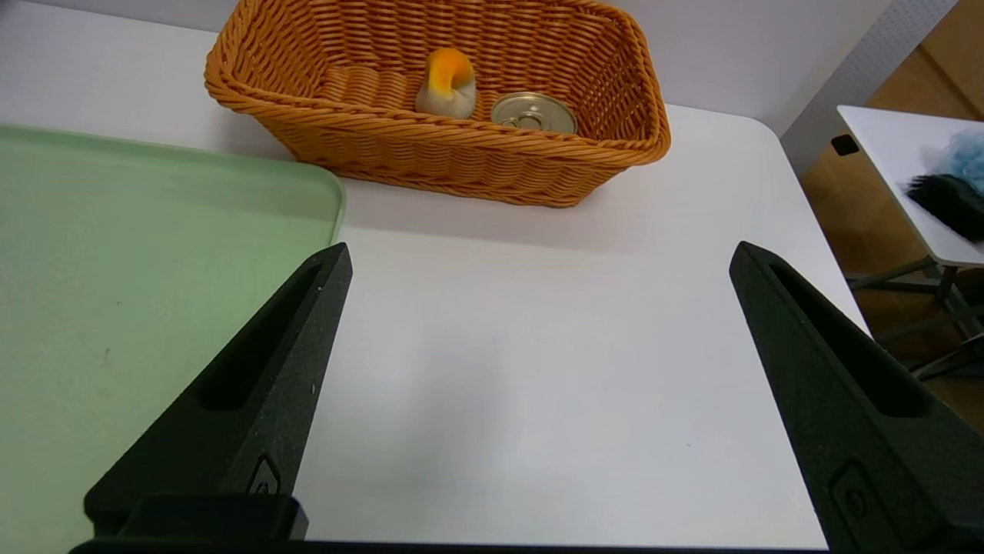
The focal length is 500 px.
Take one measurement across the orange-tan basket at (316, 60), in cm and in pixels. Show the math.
Actual size ≈ 28.4 cm
Edge pixels: (220, 103), (662, 103)
Apparent size = 662 - 220 = 442 px
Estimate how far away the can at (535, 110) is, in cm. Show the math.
Actual size ≈ 6.4 cm
Edge pixels: (492, 106), (573, 115)
Apparent size = √((573 - 492)² + (115 - 106)²) = 81 px
Depth = focal length · actual size / apparent size = 500 · 6.4 / 81 = 39.5 cm
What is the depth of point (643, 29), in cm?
45.3
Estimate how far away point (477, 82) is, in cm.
45.3
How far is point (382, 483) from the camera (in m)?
0.258
